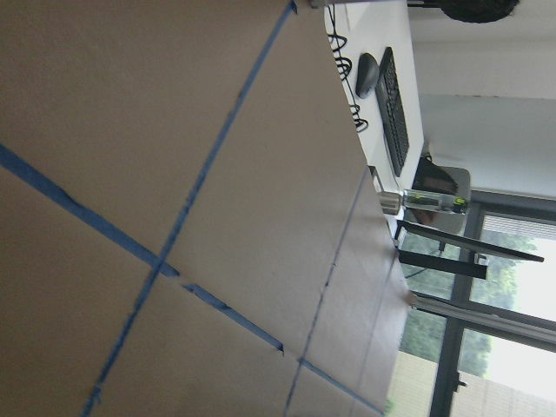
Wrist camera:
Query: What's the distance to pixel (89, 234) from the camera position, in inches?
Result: 11.0in
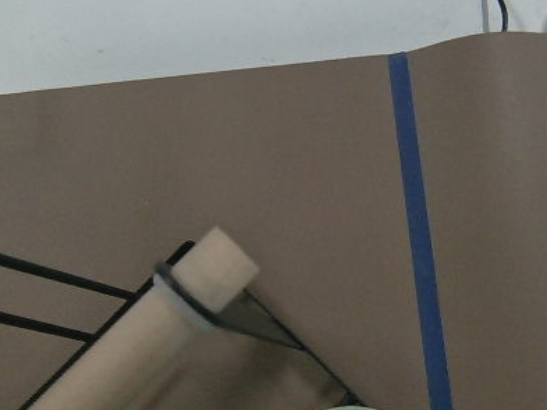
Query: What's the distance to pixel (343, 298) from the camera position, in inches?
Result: 12.4in
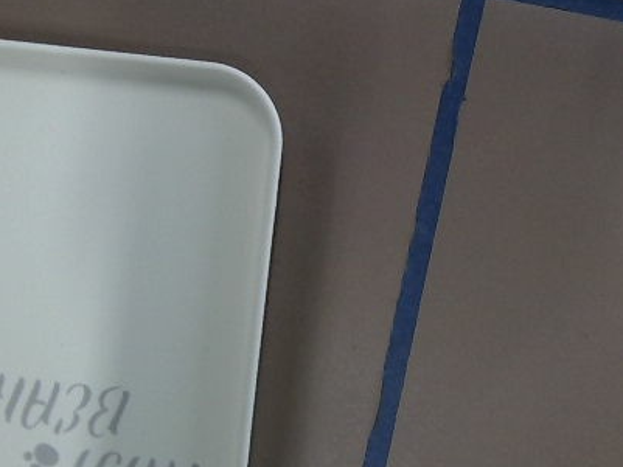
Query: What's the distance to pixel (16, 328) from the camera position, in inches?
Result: 13.5in
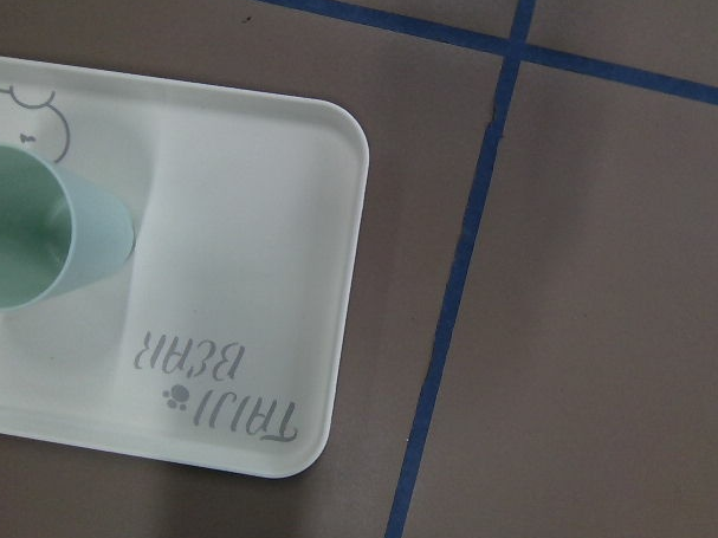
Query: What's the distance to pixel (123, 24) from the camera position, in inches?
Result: 13.0in
